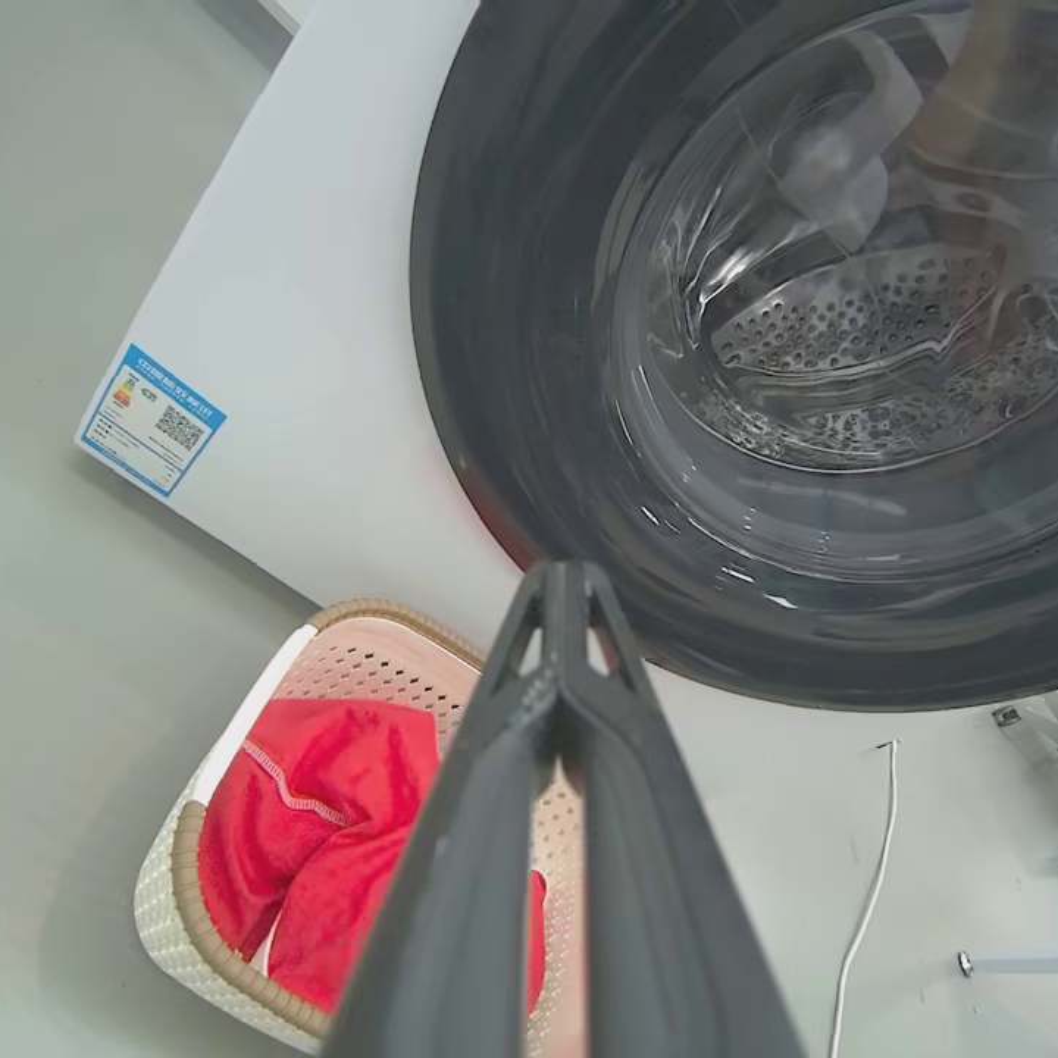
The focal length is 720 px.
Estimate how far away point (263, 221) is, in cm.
36.8
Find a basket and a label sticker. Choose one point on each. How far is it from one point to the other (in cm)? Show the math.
Basket: pixel (371, 651), depth: about 49.3 cm
Label sticker: pixel (156, 423), depth: about 47.3 cm
Gap in the image plane: about 20.8 cm
Depth gap = 49.3 - 47.3 = 2.0 cm
Total distance = sqrt(gap in the image plane^2 + depth gap^2) = sqrt(20.8^2 + 2.0^2) = 20.9 cm
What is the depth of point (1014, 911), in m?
1.485
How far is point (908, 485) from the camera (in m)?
0.444
